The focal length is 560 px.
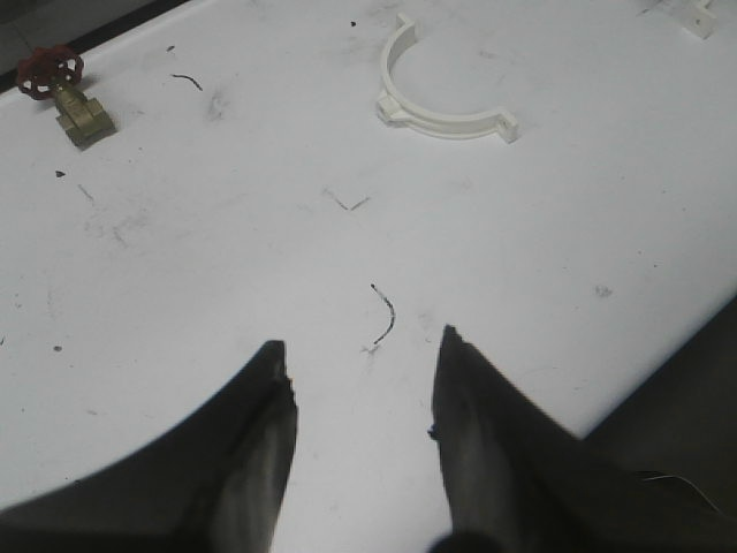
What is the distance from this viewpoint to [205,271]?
38.7 cm

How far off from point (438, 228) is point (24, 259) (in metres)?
0.290

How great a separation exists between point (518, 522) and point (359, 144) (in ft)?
1.244

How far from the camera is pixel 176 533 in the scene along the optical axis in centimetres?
5.7

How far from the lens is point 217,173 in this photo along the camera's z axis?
16.85 inches

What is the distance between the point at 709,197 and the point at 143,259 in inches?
15.65

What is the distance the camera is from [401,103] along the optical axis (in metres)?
0.429

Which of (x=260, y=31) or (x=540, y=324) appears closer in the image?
(x=540, y=324)

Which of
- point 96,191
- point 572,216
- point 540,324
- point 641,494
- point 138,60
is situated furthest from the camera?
point 138,60

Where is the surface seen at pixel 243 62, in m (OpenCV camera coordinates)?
(-0.108, -0.161, 0.485)

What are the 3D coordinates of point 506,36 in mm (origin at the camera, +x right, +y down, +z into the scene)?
(117, -184, 486)

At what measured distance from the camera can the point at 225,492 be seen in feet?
0.236

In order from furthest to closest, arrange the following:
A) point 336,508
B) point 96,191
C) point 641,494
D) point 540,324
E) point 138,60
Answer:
point 138,60
point 96,191
point 540,324
point 336,508
point 641,494

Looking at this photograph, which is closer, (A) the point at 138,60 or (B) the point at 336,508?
(B) the point at 336,508

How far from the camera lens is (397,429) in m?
0.330

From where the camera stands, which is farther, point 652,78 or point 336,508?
point 652,78

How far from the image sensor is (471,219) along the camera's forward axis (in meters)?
0.398

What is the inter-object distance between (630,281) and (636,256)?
2.0 centimetres

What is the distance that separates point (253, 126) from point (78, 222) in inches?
5.79

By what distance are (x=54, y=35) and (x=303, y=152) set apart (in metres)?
0.248

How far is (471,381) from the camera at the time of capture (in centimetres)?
10.0

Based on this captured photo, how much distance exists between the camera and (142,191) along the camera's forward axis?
0.422m

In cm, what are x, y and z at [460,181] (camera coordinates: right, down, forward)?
(6.6, -5.1, 41.5)
